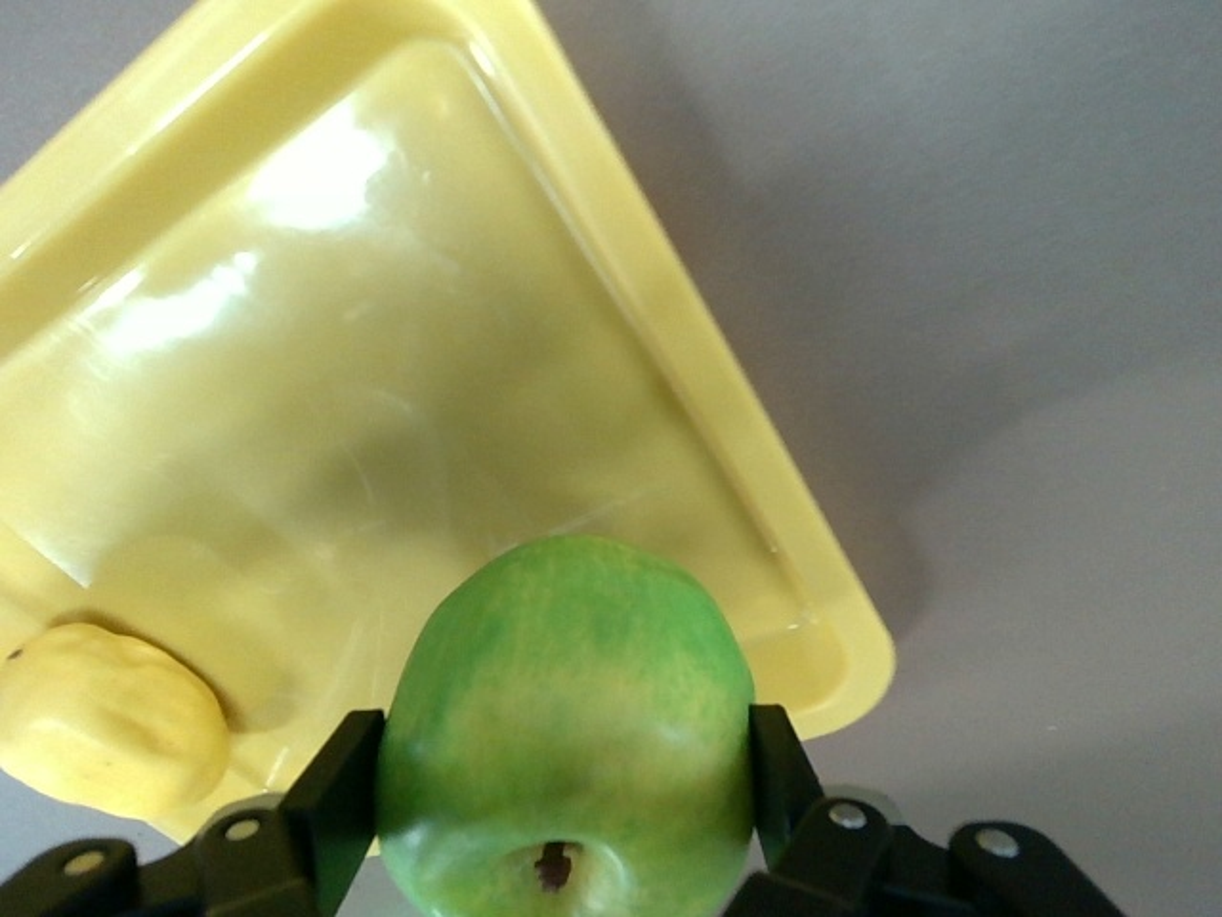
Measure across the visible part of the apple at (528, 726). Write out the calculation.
Real span: about 6.6 cm
Opposite edges: (386, 726), (749, 726)
Span in the image = 749 - 386 = 363 px
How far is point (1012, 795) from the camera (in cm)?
30.7
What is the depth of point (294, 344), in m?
0.22
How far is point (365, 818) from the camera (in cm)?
13.9
